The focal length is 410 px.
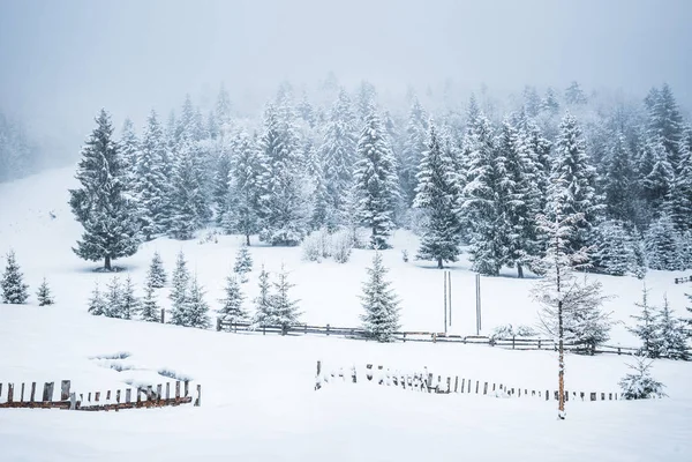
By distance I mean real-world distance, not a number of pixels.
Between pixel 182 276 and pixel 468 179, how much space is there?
35236mm

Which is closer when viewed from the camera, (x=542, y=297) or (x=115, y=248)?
(x=542, y=297)

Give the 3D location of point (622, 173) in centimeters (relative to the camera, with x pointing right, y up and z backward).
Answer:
(3956, 818, -5847)

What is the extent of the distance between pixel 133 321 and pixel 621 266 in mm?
47164

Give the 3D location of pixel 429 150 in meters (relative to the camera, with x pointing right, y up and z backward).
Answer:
(10.17, 9.75, -49.66)

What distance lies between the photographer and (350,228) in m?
55.7

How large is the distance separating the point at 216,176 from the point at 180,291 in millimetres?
45053

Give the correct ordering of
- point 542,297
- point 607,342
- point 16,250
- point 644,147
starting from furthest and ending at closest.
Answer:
point 644,147, point 16,250, point 607,342, point 542,297

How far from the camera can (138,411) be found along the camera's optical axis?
38.6ft

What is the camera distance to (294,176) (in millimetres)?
57094

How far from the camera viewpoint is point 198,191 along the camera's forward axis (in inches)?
2472

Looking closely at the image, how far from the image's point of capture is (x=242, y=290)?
37312 mm

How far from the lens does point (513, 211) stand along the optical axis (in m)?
44.8

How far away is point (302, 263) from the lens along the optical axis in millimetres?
45250

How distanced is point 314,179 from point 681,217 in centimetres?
4956

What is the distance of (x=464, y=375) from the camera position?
21.7m

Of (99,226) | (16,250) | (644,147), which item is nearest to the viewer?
(99,226)

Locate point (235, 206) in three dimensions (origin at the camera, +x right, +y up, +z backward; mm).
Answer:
(-16768, 3775, -62156)

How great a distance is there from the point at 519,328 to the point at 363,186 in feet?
94.0

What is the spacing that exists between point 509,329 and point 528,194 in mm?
21735

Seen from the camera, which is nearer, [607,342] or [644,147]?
[607,342]

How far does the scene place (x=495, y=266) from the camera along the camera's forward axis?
1725 inches

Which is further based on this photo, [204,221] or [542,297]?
[204,221]
